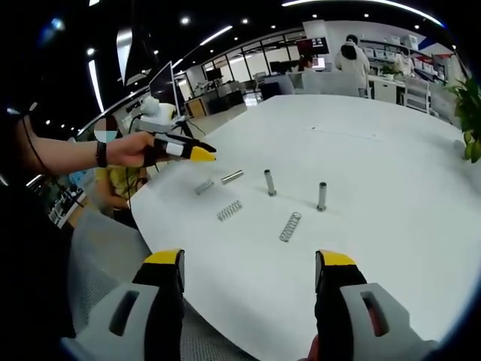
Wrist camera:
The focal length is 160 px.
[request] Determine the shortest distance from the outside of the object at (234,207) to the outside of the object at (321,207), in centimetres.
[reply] approx. 15.0 centimeters
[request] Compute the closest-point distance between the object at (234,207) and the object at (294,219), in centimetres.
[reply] approx. 10.3 centimeters
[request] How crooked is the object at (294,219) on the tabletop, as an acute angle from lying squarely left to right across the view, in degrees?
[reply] approx. 53°
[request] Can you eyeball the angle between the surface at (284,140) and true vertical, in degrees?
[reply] approx. 90°
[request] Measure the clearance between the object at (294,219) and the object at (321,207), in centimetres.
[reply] approx. 3.2 centimeters
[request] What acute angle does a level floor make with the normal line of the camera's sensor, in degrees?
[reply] approx. 36°
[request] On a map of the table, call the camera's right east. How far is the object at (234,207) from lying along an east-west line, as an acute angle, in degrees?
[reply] approx. 31°
